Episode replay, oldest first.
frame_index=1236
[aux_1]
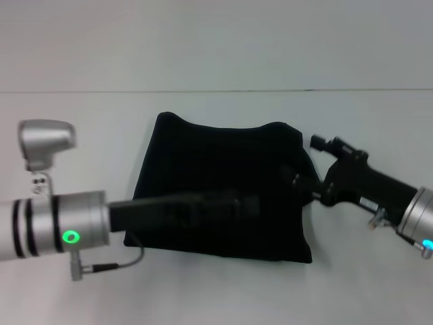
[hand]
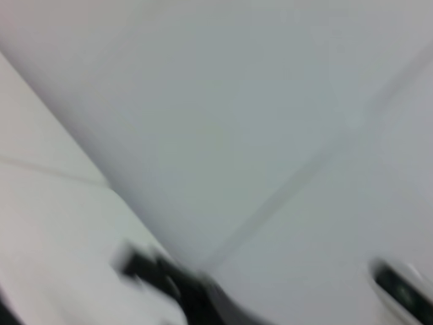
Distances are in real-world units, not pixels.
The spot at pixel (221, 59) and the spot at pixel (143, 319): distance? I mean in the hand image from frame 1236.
around 43.3 cm
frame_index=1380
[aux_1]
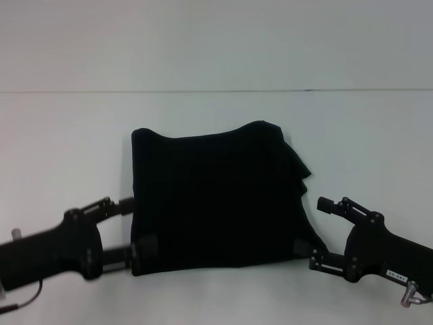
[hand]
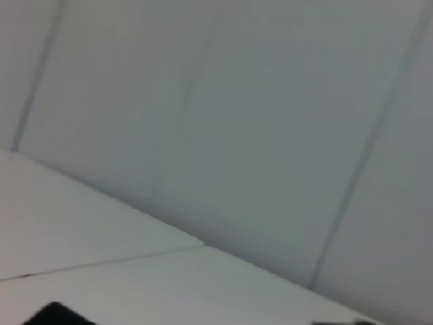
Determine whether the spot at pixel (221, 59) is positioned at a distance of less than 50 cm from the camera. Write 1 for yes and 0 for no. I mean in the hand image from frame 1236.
0
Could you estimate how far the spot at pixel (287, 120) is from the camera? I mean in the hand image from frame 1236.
around 79.4 cm
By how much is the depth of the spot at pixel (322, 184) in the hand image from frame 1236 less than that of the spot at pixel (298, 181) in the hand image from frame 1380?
14.1 cm
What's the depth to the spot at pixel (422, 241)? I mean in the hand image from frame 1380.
around 85.8 cm
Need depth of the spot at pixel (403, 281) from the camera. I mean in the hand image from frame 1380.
around 86.6 cm
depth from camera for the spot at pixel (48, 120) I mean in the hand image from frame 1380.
around 112.6 cm
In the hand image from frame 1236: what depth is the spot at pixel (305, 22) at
around 79.0 cm
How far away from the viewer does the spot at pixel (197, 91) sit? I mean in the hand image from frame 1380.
around 100.1 cm
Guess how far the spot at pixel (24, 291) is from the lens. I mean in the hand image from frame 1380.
around 51.8 cm
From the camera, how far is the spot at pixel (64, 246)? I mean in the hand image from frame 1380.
around 68.4 cm
